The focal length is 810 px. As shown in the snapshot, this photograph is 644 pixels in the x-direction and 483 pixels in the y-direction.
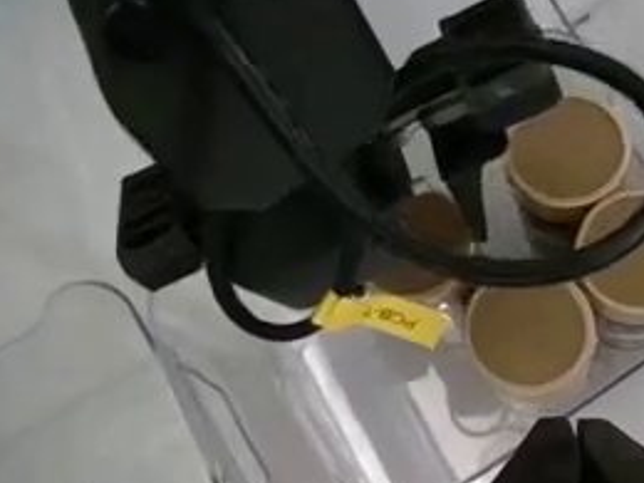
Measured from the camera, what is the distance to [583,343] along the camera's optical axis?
0.334m

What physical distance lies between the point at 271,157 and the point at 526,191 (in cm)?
19.5

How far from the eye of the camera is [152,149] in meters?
0.192

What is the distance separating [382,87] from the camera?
0.659 feet

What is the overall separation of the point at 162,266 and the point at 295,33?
162mm

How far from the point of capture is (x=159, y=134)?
19.1cm

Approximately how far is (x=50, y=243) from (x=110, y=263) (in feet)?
0.146

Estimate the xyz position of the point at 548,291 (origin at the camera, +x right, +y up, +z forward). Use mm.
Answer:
(101, -22, 346)

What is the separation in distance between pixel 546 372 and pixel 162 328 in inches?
10.62

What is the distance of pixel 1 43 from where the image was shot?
0.631 metres

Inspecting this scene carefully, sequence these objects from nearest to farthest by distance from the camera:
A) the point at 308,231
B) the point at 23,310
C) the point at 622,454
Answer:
the point at 622,454 < the point at 308,231 < the point at 23,310

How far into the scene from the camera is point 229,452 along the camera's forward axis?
49.0 centimetres

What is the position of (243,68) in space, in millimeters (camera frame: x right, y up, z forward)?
(-16, 38, 187)

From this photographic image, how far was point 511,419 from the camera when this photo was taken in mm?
444

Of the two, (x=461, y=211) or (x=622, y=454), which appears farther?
(x=461, y=211)

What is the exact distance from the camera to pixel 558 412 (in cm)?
43.6

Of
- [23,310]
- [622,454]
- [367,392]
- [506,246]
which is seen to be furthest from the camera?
[23,310]

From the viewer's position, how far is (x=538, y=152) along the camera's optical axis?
36.7 cm

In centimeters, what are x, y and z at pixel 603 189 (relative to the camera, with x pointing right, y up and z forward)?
(12.8, 2.5, 35.3)

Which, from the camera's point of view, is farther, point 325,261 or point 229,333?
point 229,333

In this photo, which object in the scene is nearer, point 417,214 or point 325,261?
point 325,261

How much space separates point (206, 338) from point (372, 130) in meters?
0.333

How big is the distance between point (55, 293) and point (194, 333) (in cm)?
9.5
